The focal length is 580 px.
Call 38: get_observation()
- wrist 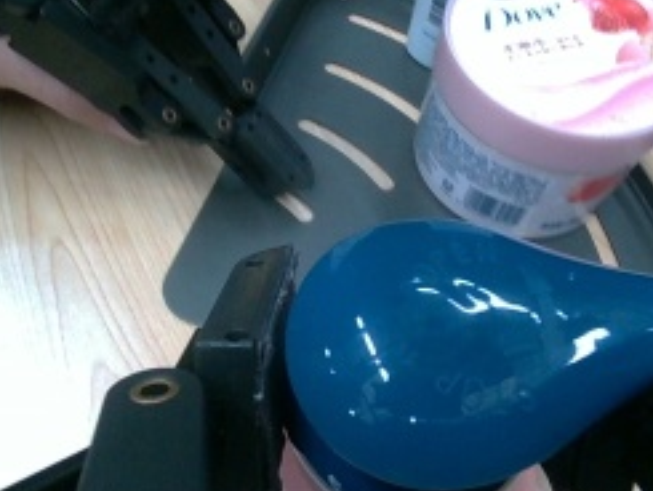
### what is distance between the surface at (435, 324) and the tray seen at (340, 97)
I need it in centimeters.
23.0 centimeters

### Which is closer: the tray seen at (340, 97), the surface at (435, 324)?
the surface at (435, 324)

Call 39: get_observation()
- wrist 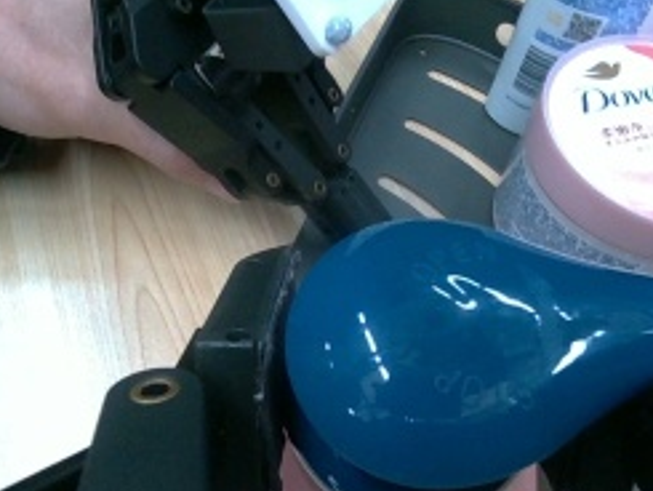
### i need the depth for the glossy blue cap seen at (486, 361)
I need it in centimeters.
7.1 centimeters

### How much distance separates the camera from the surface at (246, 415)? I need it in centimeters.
7.7 centimeters

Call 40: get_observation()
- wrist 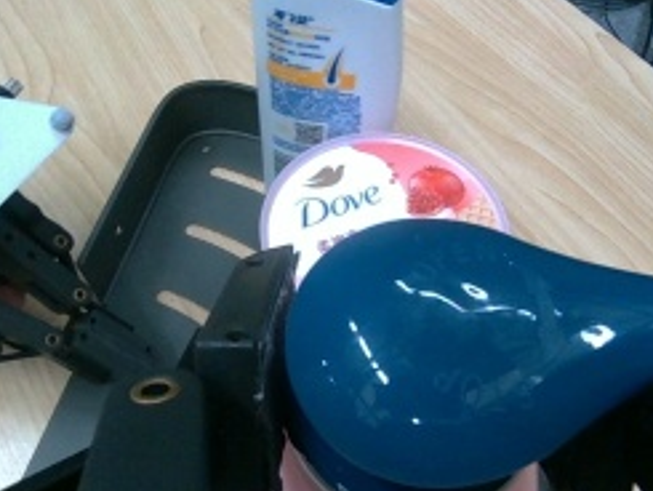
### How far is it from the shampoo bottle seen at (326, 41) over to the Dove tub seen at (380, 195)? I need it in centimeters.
6.0 centimeters

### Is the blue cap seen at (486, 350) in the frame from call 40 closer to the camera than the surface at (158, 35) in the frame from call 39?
yep

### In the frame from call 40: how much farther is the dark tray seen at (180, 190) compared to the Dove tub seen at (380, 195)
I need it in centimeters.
8.6 centimeters

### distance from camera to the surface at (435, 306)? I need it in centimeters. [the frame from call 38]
7.5 centimeters

